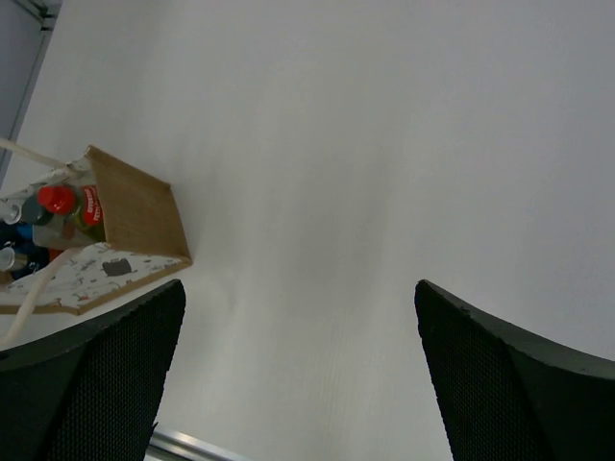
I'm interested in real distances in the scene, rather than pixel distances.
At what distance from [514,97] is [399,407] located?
42.1cm

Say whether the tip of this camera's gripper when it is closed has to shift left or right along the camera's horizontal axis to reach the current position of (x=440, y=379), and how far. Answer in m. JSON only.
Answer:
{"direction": "right", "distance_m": 0.047}

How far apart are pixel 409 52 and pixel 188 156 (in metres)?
0.37

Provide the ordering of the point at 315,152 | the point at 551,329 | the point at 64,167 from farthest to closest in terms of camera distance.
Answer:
the point at 315,152, the point at 64,167, the point at 551,329

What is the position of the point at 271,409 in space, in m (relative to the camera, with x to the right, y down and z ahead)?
(-0.047, 0.230, 0.489)

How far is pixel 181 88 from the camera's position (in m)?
0.63

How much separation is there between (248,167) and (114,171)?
18.2cm

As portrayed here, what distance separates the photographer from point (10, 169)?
2.300 ft

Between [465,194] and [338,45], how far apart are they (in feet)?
0.97

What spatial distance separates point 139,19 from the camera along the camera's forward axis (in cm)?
68.9

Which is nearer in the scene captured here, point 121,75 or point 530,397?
point 530,397

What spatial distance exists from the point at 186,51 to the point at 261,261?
1.307ft

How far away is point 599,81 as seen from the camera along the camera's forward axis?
1.524ft

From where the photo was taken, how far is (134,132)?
0.64 meters

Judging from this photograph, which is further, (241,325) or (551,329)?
(241,325)

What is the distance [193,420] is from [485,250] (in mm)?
447

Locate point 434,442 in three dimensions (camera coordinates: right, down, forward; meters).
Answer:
(0.148, 0.242, 0.433)

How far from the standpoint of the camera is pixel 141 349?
10.9 cm

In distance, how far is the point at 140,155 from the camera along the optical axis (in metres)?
0.63

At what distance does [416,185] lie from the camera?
0.50 metres

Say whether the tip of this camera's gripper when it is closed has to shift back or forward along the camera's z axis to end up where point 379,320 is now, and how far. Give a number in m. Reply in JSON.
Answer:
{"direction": "forward", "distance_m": 0.327}

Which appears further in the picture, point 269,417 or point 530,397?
point 269,417

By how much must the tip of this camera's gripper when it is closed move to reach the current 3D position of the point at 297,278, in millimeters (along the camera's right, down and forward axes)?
(-10, 40, 366)

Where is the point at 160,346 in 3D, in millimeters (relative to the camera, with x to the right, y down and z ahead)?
(-49, 37, 124)

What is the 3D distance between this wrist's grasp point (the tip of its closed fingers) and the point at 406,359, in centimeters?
36.0

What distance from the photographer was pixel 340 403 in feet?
1.53

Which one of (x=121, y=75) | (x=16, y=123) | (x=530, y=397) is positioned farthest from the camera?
(x=16, y=123)
